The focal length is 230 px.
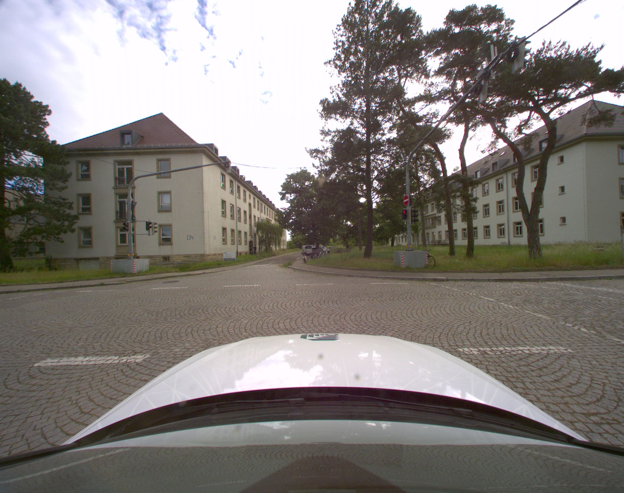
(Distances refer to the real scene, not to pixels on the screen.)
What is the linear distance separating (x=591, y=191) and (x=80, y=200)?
176 ft

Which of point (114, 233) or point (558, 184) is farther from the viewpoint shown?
point (558, 184)

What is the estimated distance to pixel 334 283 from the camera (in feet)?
31.4

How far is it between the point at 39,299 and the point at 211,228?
1846 cm

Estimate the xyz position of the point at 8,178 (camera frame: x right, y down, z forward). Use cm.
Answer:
(-2294, -491, 1740)

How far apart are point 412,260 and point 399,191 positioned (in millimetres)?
9503

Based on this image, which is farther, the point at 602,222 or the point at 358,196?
the point at 602,222

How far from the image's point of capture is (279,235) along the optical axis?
141ft

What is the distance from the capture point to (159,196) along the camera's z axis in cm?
2464

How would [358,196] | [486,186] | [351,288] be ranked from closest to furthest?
[351,288]
[358,196]
[486,186]

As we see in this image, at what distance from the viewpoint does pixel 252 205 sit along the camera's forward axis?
42891mm

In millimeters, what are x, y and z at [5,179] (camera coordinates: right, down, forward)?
(-23836, -4983, 17905)

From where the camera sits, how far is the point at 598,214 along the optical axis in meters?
24.3

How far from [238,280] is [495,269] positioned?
12463mm

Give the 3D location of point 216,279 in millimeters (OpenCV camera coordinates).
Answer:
(-5035, 1713, 11810)

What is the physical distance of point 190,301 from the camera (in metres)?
6.77

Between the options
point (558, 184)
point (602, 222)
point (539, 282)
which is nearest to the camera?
point (539, 282)

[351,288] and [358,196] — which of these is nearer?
[351,288]

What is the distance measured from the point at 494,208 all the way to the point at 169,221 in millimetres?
45469

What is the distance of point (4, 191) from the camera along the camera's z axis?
808 inches

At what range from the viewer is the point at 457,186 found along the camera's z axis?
1441 cm

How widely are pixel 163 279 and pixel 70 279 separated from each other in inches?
191

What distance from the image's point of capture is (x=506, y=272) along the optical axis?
1088cm
